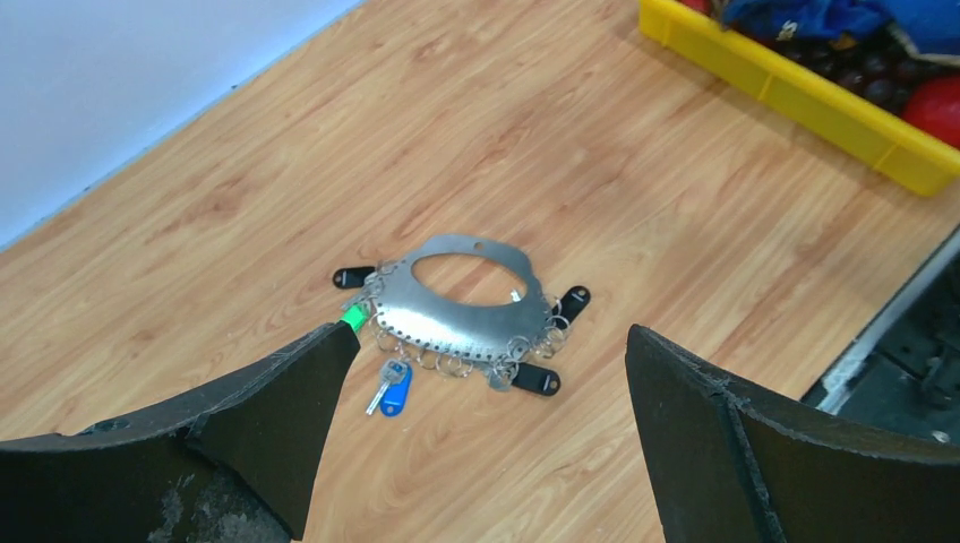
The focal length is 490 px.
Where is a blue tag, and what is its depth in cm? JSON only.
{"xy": [393, 393], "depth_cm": 43.1}
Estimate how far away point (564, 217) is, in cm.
48.2
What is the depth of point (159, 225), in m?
0.559
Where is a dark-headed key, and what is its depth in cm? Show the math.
Position in the image: (536, 378)
Opposite edges: (517, 373), (560, 387)
Span in the image = √((560 − 517)² + (387 − 373)²) = 45 px
Physical span ≈ 3.7 cm
Depth = focal length × physical span / span in the image = 490 × 3.7 / 45 = 40.3 cm
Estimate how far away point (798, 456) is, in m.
0.067
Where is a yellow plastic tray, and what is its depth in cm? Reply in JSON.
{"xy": [793, 96], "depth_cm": 46.3}
